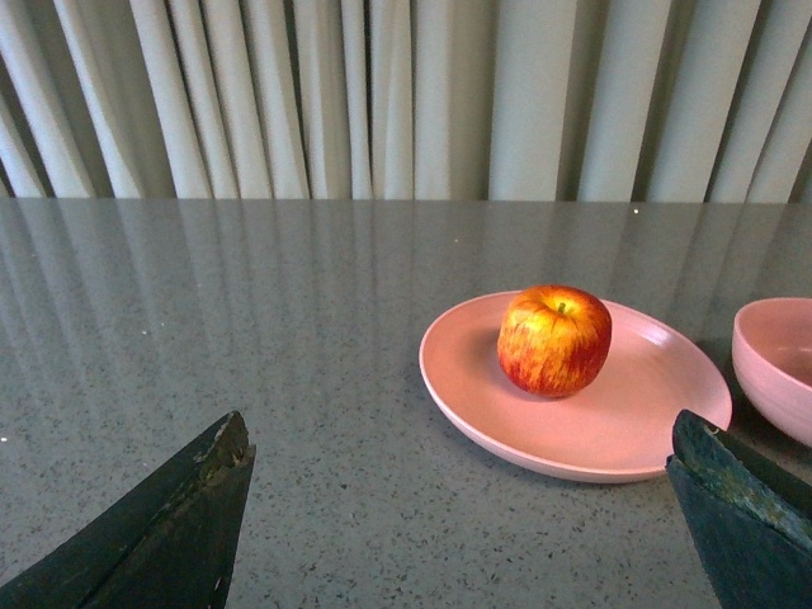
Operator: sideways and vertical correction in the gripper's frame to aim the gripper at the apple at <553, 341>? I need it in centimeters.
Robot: Shift 7.9 cm right and 9.6 cm down.
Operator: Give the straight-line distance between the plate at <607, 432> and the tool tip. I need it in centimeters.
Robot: Looks like 24.4 cm.
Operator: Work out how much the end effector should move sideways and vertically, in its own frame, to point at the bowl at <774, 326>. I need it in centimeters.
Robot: It's 25.3 cm right and 11.8 cm down in the gripper's frame.
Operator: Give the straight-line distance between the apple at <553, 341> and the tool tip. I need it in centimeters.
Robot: Looks like 21.4 cm.
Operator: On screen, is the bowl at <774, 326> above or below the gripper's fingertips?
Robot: The bowl at <774, 326> appears above the gripper's fingertips in the photo.
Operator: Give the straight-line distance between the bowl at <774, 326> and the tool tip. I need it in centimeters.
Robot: Looks like 35.9 cm.
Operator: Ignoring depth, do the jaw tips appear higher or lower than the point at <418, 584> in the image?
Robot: The jaw tips are higher in the image.
